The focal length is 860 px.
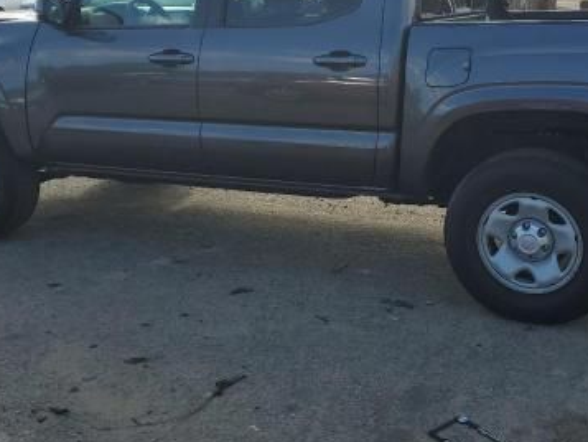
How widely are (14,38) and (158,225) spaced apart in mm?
1533

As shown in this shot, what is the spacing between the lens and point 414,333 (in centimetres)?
412

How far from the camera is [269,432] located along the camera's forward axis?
335 cm

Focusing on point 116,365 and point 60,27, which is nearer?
point 116,365

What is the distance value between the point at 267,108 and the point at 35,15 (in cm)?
180

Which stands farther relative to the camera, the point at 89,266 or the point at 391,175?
the point at 89,266

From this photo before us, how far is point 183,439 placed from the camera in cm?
335

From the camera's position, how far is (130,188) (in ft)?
22.9

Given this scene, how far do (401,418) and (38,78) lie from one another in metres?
3.15

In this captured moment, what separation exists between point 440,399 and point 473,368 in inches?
12.7

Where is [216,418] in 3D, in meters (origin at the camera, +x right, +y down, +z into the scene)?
(-0.30, 0.77, 3.48)

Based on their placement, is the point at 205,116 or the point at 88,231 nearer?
the point at 205,116

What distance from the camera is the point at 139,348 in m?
4.11

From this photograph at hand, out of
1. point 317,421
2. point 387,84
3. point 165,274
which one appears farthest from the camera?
point 165,274

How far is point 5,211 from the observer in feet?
18.2

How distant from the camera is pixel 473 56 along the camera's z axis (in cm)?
399

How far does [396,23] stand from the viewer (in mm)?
4226

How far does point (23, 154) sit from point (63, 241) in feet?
2.10

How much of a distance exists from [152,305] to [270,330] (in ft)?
2.40

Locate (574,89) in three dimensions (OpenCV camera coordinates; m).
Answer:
(1.27, -0.59, 3.80)

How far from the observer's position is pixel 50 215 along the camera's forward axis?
6356mm

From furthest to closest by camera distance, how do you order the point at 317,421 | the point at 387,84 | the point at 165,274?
the point at 165,274 > the point at 387,84 > the point at 317,421

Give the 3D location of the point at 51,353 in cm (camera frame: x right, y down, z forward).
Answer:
(-110, 60, 411)
